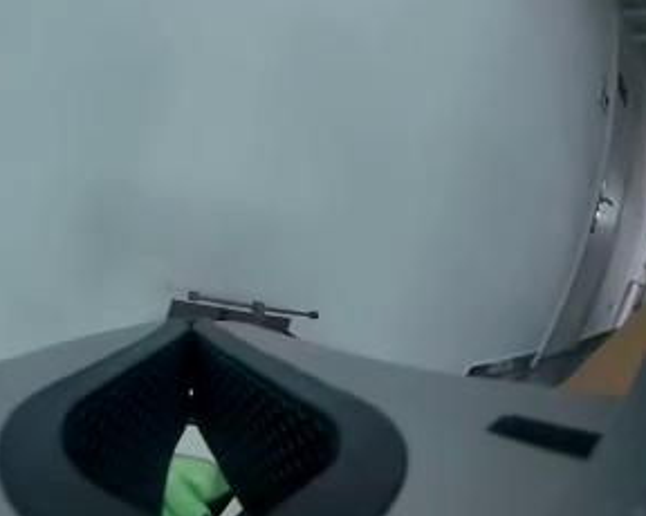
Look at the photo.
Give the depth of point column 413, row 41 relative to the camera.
Somewhere near 28.2 inches.
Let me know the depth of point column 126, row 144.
Somewhere near 17.7 inches.
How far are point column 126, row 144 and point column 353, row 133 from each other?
Looks like 18.0 inches.
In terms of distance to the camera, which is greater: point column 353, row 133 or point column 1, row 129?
Farther: point column 353, row 133
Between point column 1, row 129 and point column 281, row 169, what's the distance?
That's roughly 19.8 inches.
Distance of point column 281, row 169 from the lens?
Estimated at 24.9 inches.
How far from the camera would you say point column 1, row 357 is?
Point column 1, row 357 sits about 18.0 inches away.
